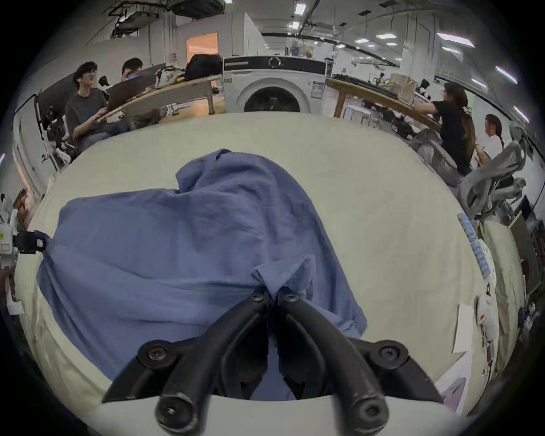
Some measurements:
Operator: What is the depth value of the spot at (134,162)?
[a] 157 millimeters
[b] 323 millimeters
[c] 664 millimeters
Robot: b
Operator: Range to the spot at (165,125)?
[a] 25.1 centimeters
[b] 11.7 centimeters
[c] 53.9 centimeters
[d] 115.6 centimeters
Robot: c
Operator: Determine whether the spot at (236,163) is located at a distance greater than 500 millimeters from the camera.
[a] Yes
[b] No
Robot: b
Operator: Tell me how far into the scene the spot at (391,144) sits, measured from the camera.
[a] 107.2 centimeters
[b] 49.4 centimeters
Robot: b
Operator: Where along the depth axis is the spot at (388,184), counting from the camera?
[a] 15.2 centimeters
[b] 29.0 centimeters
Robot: b
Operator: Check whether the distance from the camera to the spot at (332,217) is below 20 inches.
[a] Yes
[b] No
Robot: a
